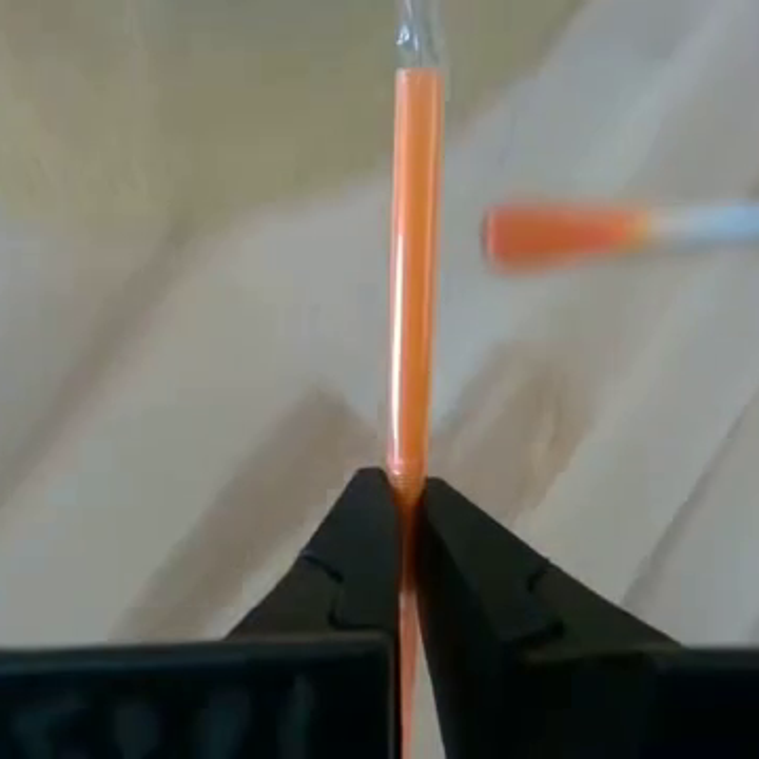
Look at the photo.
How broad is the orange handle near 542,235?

The orange handle near 542,235 is roughly 1.9 cm across.

